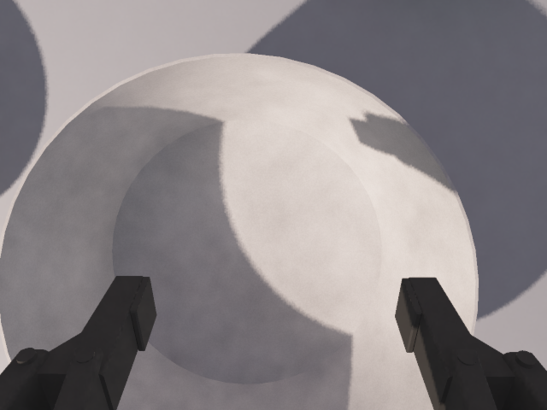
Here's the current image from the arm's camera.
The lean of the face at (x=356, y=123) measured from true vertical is 12°.
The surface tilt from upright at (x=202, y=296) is 90°.
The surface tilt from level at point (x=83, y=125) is 85°.
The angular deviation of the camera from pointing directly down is 6°.
